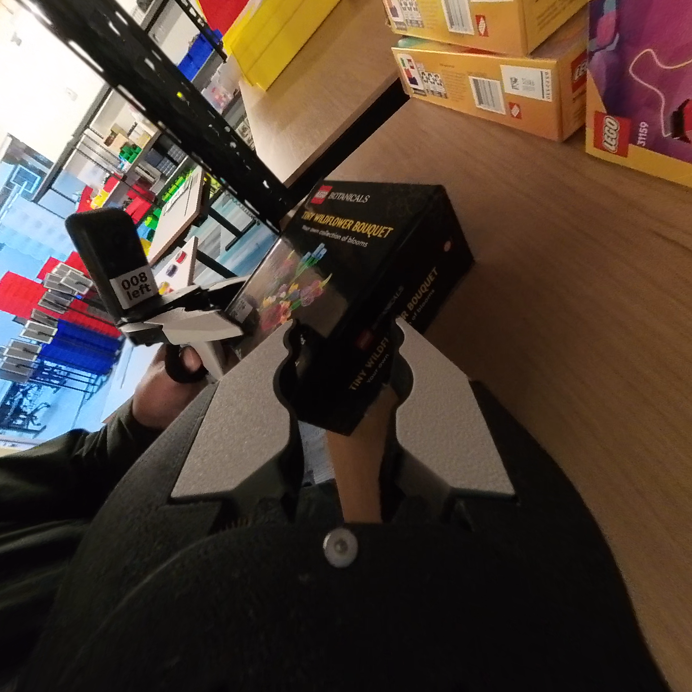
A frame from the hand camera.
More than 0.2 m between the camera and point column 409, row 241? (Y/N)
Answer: N
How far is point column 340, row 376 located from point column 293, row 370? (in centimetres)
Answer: About 4.4 cm
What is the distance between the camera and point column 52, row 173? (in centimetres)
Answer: About 451.5 cm
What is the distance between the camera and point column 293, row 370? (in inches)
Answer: About 4.3 in
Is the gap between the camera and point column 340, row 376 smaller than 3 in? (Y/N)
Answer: N
